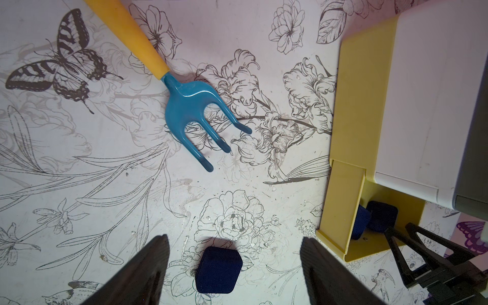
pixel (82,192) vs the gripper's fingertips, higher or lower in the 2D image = higher
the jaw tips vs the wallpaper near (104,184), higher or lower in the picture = lower
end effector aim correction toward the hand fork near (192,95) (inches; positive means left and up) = (+2.0, +2.0)
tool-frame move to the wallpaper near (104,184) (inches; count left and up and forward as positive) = (+5.9, -1.4, +3.8)
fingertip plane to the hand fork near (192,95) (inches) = 5.6
